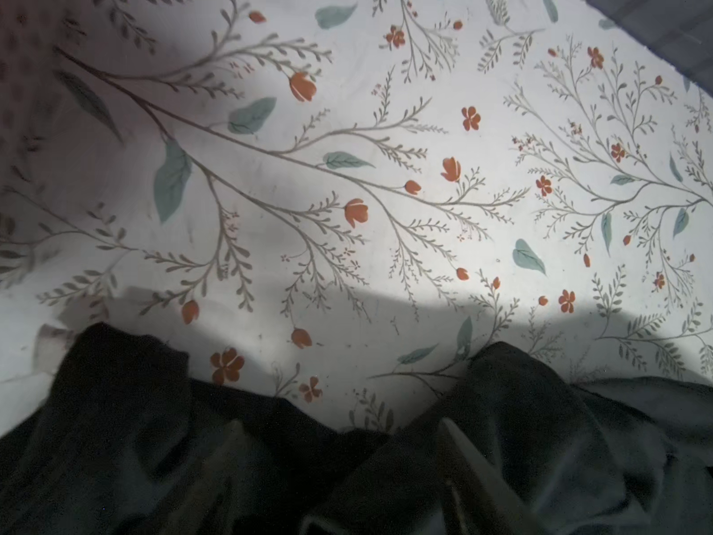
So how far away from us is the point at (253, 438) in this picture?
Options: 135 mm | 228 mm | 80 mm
135 mm
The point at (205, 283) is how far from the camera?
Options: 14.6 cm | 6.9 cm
14.6 cm
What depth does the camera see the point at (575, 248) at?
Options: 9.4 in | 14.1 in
9.4 in
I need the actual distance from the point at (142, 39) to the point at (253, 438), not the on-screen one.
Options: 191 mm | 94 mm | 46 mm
191 mm
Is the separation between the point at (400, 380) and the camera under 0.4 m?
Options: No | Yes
Yes
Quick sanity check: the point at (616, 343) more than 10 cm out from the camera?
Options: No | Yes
Yes
